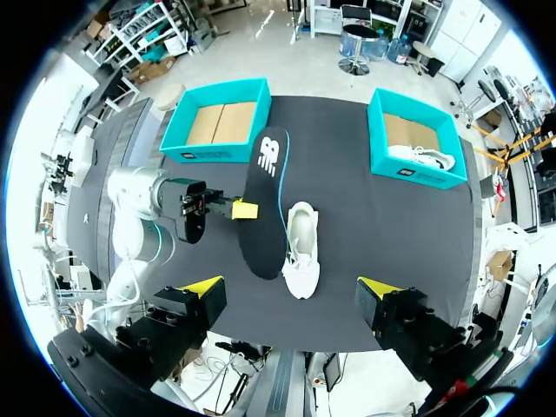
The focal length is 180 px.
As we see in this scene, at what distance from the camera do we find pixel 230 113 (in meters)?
0.66

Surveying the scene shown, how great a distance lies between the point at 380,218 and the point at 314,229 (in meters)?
0.25

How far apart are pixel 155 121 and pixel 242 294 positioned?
1.29 m

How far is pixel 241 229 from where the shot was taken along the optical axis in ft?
0.99

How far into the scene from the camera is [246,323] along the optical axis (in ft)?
1.81

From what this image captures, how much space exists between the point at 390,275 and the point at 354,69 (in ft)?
7.21

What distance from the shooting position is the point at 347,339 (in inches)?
20.42

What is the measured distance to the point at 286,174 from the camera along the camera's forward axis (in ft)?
1.99

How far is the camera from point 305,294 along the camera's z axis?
0.50 meters

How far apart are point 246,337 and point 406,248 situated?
2.162ft

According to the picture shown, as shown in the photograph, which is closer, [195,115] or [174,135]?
[174,135]

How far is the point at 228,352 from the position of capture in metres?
1.23

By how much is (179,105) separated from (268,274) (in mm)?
730

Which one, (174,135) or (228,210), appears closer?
(228,210)

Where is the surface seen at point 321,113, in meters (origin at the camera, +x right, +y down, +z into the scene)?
(0.113, -0.391, 0.629)

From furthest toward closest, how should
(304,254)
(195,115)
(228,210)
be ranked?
1. (195,115)
2. (304,254)
3. (228,210)

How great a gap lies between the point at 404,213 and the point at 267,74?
2033 mm

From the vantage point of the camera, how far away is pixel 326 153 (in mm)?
607

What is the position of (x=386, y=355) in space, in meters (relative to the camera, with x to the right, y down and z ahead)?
(0.806, 1.214, 1.050)

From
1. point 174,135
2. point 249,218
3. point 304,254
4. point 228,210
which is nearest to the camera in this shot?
point 228,210

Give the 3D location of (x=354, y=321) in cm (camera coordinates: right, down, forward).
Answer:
(21.8, 37.4, 52.7)

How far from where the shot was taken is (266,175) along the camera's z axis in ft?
0.88

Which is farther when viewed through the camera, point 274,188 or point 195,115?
point 195,115
